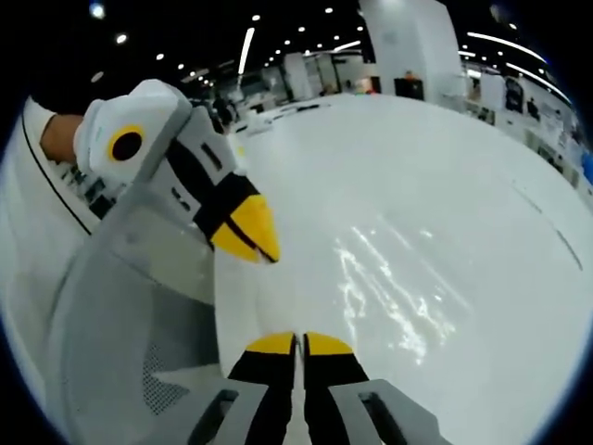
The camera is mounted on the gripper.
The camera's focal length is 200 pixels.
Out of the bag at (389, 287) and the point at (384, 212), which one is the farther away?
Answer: The point at (384, 212)
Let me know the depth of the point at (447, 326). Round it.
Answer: 13 centimetres
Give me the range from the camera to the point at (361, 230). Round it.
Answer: 25 centimetres
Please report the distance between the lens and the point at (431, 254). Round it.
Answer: 19 centimetres
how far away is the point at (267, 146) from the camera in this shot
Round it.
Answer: 60 centimetres
